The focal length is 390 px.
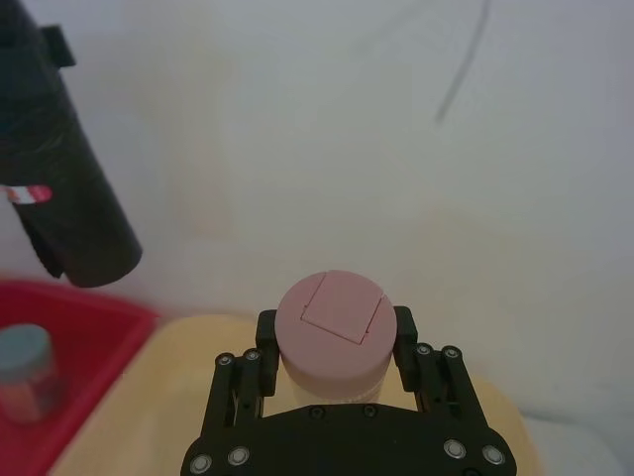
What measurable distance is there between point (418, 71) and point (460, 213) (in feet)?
0.401

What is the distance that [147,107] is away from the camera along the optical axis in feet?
1.043

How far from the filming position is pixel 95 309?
41.1 centimetres

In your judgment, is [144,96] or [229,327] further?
[229,327]

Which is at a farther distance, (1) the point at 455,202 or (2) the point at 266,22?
(1) the point at 455,202

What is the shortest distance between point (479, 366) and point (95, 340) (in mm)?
416

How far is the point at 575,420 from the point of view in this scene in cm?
44.9

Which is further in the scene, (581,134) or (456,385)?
(581,134)

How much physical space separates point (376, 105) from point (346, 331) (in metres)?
0.205

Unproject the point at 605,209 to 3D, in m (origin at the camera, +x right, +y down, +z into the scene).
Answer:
(0.234, -0.023, 0.314)

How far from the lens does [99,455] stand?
29.9cm

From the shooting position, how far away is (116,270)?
0.753ft

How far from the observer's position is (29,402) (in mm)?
333

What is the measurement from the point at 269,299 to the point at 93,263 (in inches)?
8.07

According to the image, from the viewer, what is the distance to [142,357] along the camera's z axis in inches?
13.68

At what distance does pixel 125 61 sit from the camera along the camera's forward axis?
301mm

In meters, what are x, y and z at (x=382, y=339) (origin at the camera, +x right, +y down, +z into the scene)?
(0.024, 0.039, 0.148)
